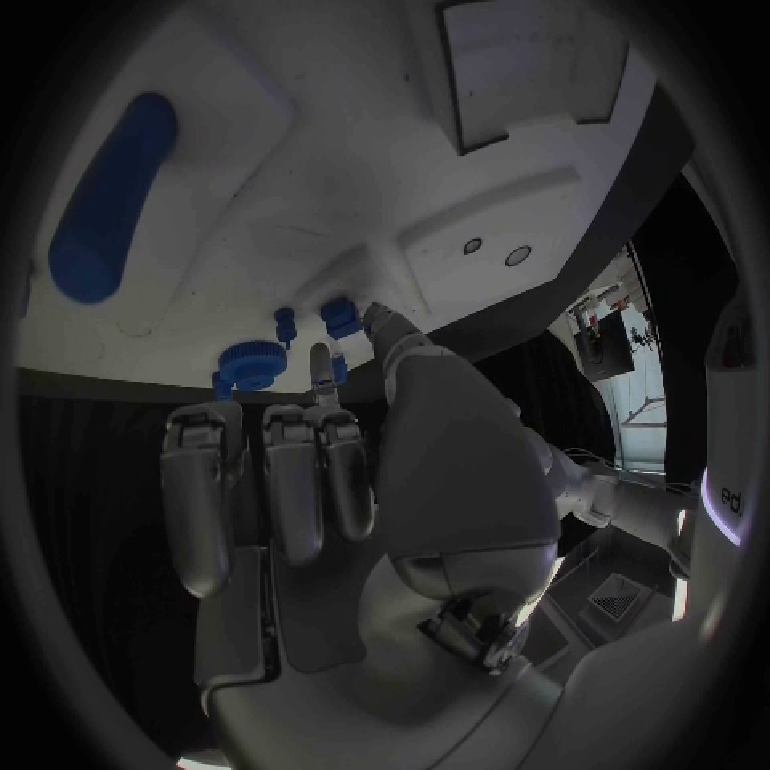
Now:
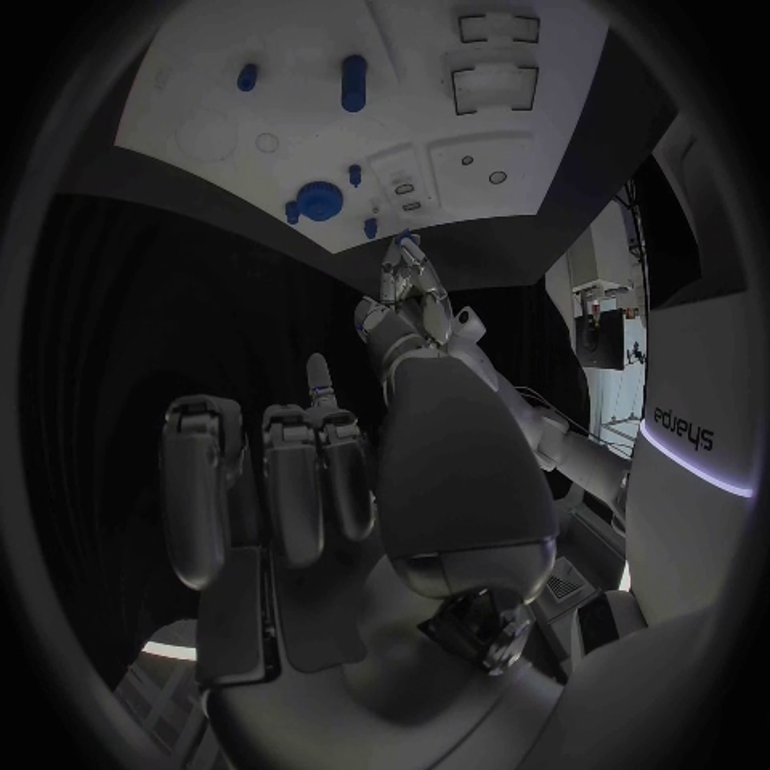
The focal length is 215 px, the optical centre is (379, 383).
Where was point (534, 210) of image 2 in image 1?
[554, 276]
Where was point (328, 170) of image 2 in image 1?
[248, 325]
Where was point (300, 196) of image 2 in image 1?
[224, 366]
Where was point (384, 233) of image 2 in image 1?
[358, 363]
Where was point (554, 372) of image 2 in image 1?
[568, 404]
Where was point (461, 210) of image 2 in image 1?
[459, 310]
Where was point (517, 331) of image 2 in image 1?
[522, 377]
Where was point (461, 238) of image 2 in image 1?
[459, 332]
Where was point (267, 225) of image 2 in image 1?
[208, 389]
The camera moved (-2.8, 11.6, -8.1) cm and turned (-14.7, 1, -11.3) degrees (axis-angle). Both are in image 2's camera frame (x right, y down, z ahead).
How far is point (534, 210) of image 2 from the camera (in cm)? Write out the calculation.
Match in image 1: (554, 276)
Lens distortion: too large to triangulate
Estimated depth: about 24.9 cm
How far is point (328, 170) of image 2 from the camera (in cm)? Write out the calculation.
Match in image 1: (248, 325)
Lens distortion: too large to triangulate
Estimated depth: about 20.1 cm
